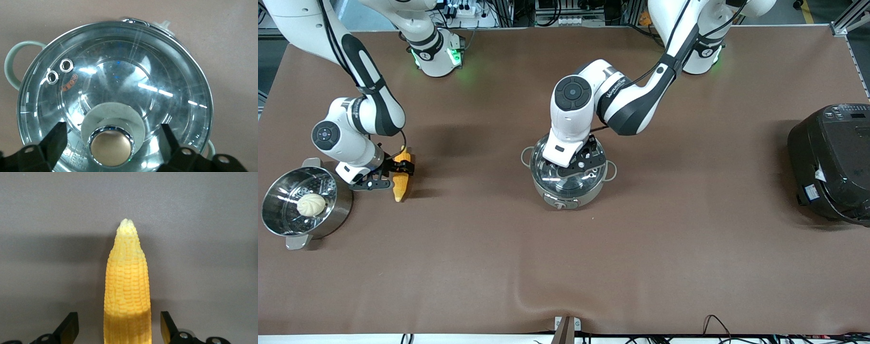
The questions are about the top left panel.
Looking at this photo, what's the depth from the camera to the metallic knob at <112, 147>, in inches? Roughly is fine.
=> 6
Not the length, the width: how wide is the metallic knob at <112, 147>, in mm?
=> 36
